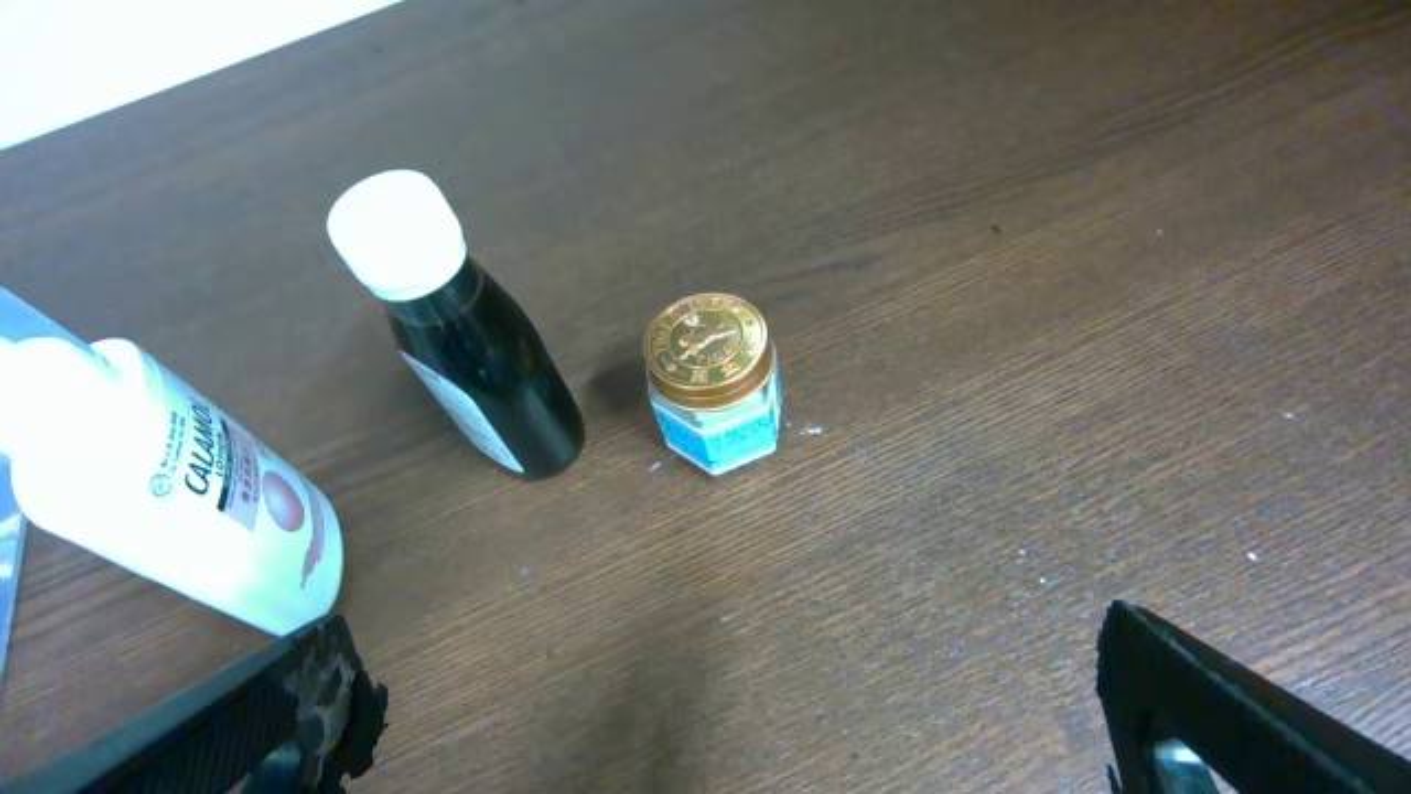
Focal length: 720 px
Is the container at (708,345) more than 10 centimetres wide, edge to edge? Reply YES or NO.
NO.

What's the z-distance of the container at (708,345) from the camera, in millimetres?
217 millimetres.

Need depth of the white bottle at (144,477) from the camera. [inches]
6.7 inches.

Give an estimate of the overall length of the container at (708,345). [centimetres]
6.0 centimetres.

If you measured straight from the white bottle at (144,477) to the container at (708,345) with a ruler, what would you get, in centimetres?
14.9 centimetres.

